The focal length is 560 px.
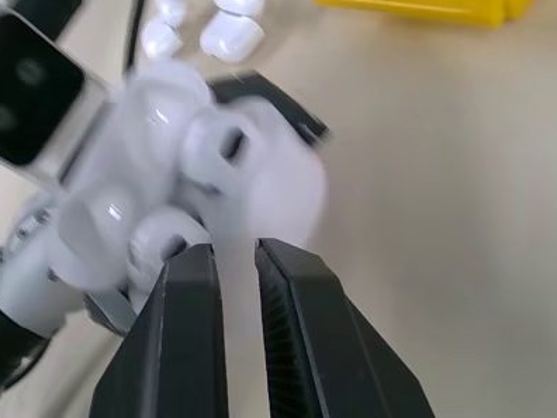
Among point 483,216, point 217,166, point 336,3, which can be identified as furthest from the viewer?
point 336,3

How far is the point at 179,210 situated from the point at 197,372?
8.1 centimetres

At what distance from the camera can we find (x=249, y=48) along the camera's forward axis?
389mm

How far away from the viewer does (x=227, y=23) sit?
0.400 m

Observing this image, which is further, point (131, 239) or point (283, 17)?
point (283, 17)

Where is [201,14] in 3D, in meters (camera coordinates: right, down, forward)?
(-0.066, -0.166, 0.473)

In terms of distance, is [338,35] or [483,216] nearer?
[483,216]

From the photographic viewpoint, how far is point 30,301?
0.242m

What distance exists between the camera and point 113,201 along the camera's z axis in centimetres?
14.3

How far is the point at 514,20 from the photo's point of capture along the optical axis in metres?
0.287

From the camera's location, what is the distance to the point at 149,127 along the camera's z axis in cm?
14.4

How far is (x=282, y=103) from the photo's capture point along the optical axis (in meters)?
0.166

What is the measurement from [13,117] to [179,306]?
0.431 ft

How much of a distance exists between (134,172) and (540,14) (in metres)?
0.227

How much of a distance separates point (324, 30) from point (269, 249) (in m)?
0.305

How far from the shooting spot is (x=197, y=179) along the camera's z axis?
0.136 meters

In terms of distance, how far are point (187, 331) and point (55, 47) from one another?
143 millimetres

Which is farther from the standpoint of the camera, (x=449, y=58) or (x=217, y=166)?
(x=449, y=58)

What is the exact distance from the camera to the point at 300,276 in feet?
0.258

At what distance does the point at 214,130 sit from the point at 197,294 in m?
0.068

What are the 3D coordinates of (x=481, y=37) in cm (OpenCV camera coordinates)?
(10.1, -8.6, 29.3)

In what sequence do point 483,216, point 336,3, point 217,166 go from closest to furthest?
point 217,166, point 483,216, point 336,3

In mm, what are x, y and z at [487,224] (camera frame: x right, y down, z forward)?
(83, 6, 235)
